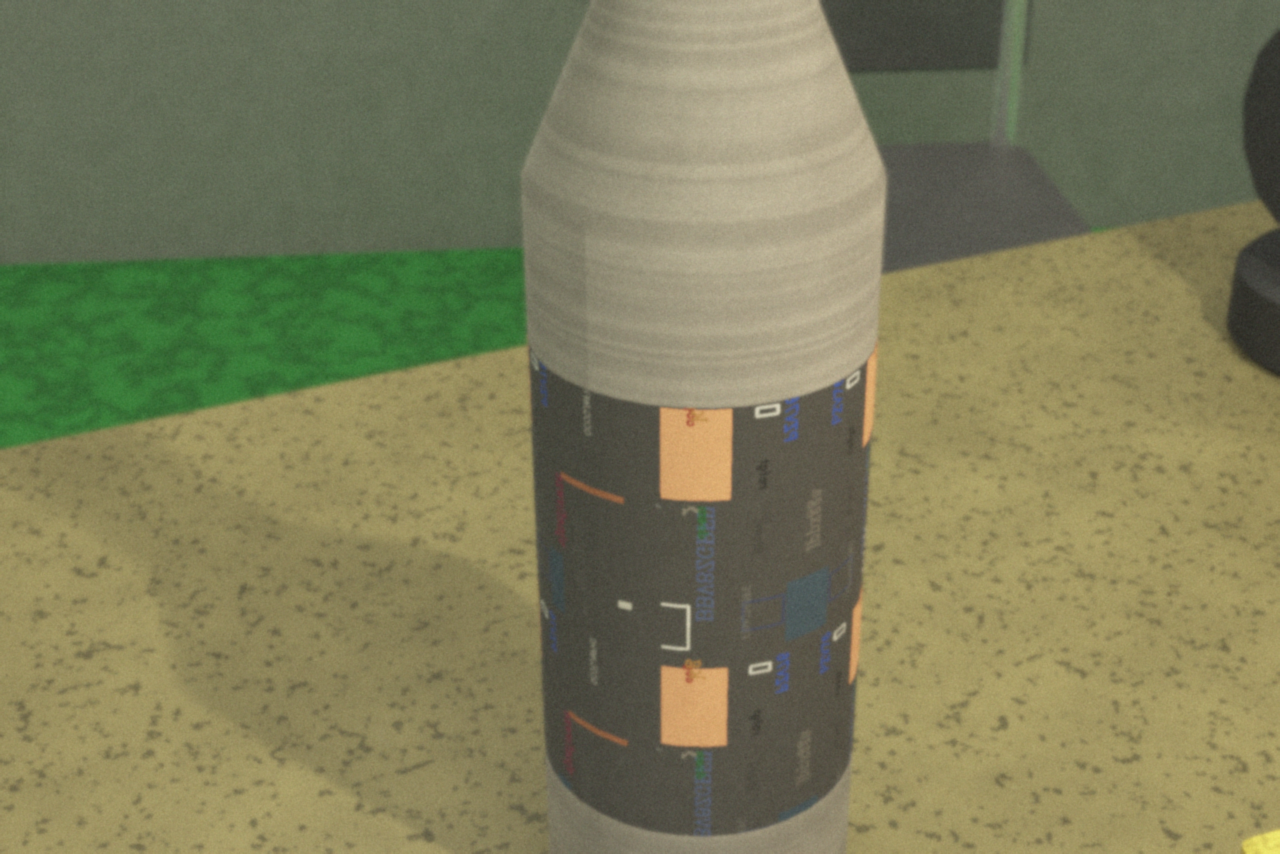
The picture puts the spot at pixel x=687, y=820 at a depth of 40.0 cm.
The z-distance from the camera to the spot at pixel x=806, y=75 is 33.8 cm.
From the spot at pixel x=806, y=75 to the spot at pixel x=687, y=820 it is 17.0 cm.
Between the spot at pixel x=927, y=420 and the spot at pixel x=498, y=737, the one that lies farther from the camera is the spot at pixel x=927, y=420.
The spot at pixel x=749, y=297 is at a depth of 34.0 cm.
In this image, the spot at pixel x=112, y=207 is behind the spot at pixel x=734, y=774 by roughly 255.4 cm.
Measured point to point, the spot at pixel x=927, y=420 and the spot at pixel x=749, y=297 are 33.9 cm apart.
